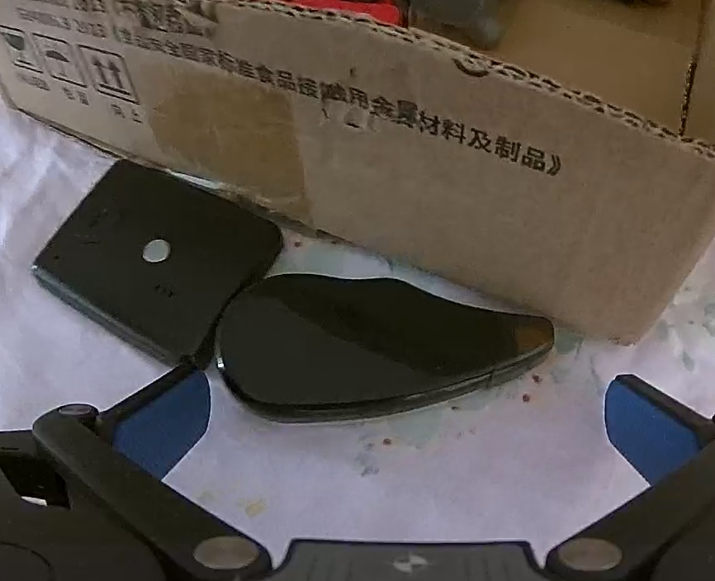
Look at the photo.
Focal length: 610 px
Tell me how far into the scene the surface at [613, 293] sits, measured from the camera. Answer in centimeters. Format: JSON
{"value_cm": 13.4}

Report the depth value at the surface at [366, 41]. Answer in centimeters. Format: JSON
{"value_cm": 10.8}

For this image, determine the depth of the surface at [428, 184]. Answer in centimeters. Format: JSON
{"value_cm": 13.4}

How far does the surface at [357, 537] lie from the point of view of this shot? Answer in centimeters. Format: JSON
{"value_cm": 14.0}

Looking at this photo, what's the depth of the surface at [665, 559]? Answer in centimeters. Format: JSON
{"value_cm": 5.3}

